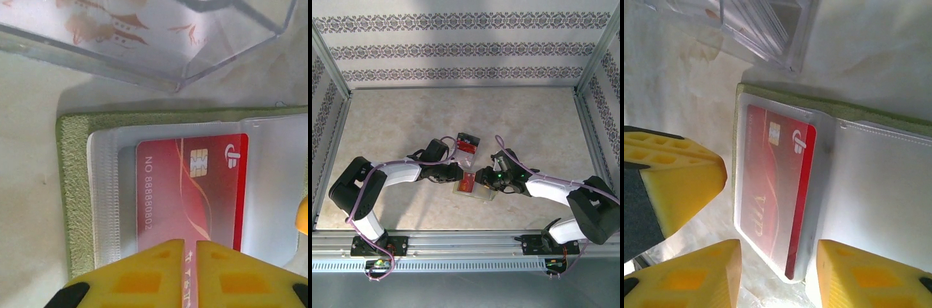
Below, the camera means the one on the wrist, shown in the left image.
**Question:** How far away along the pointing direction is the red credit card at x=186, y=184 from the gripper fingertips in inches? A rough figure will do. Answer in JSON.
**Answer:** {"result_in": 1}

